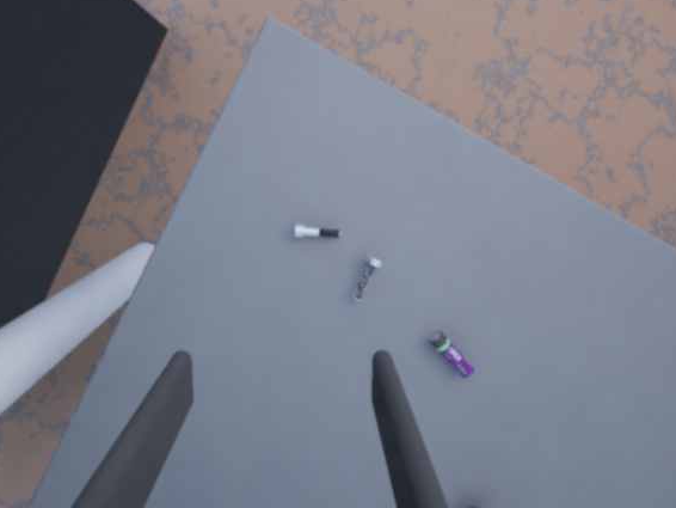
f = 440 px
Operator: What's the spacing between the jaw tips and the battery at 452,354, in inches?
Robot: 11.7
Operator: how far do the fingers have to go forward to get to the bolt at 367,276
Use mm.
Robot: 240
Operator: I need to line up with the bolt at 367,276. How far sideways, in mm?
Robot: 59 to the right
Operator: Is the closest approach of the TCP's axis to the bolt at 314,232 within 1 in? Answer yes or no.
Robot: yes
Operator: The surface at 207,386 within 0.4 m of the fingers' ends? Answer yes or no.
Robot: yes
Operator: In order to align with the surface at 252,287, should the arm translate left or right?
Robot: left
